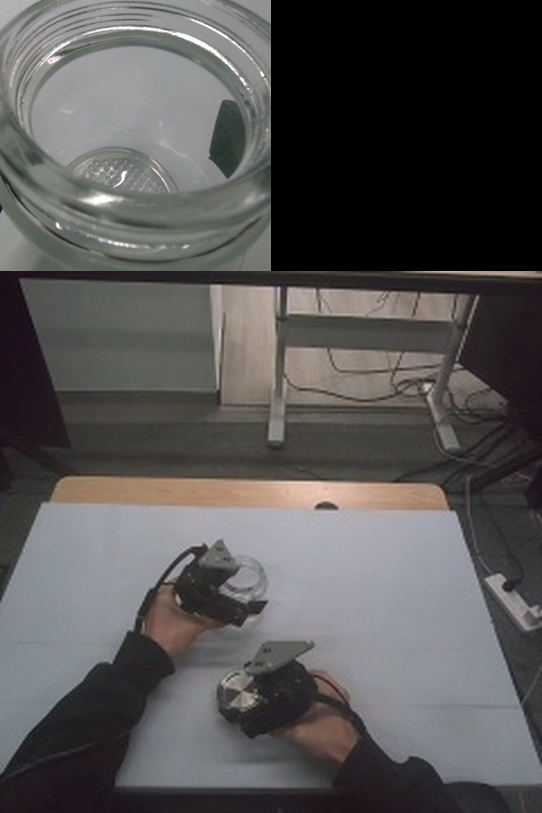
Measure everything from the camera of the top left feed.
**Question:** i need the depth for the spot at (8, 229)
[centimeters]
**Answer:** around 11.9 centimeters

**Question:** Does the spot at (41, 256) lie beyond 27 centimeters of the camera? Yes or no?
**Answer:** no

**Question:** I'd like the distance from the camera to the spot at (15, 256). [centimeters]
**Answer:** around 11.4 centimeters

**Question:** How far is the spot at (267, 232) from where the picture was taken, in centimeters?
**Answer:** around 13.7 centimeters

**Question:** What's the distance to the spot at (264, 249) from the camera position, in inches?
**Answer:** around 5.2 inches

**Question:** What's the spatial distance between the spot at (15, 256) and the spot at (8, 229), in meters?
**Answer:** around 0.014 meters

